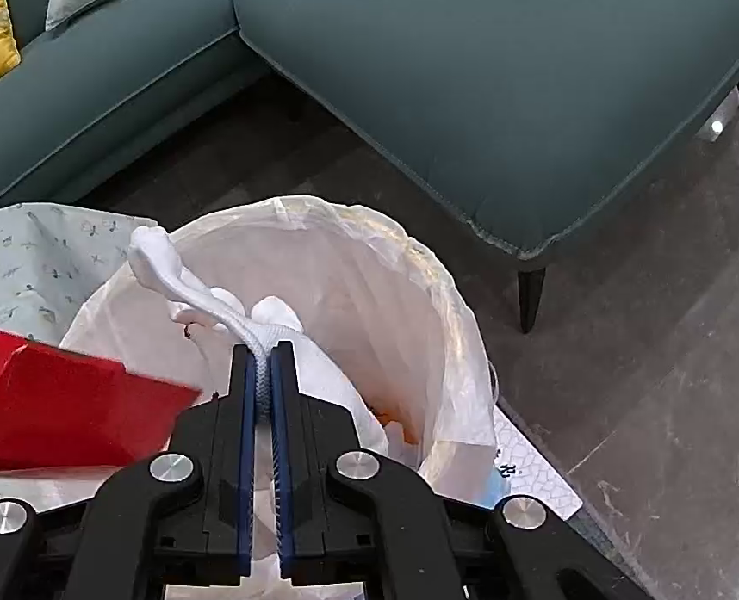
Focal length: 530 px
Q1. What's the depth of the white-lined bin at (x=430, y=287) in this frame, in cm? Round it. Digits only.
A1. 27

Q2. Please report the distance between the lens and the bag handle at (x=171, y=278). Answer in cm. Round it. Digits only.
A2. 13

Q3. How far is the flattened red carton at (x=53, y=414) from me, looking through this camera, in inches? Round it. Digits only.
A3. 5

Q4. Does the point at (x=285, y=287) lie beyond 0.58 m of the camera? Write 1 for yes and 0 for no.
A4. 0

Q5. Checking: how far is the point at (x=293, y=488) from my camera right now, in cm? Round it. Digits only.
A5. 8

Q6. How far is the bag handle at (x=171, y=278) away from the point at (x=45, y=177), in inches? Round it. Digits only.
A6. 37

